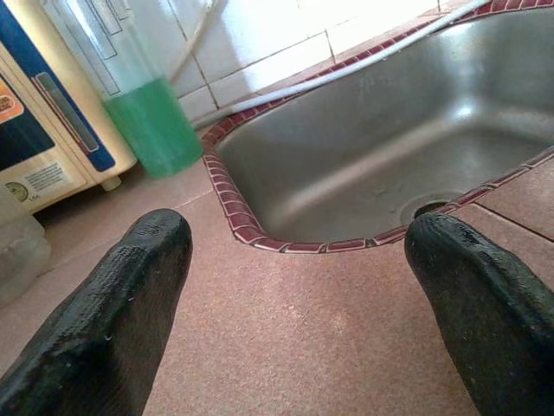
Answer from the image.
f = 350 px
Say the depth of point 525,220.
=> Roughly 136 mm
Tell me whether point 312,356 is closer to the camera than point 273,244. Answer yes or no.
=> Yes
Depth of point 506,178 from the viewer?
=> Roughly 161 mm
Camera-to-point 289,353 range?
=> Roughly 127 mm
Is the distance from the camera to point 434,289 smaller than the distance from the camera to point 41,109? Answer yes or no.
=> Yes
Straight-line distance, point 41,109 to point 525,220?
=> Roughly 348 mm
